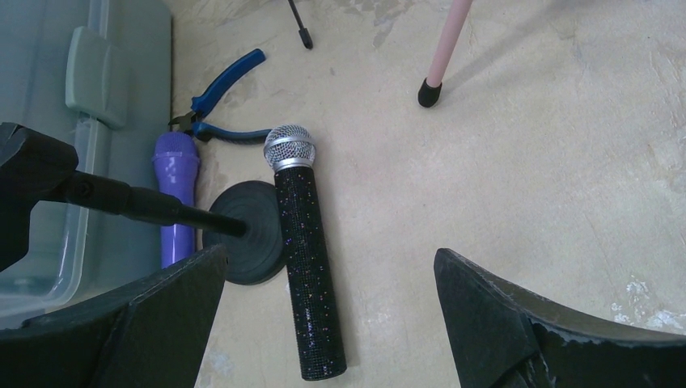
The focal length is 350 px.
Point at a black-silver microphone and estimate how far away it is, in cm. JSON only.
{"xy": [289, 145], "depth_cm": 32.7}
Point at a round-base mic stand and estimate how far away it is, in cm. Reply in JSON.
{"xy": [41, 177], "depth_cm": 17.5}
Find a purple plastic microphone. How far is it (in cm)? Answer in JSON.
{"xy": [175, 159], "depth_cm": 37.9}
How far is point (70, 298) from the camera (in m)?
0.29
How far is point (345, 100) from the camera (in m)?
0.37
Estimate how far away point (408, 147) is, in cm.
33.7
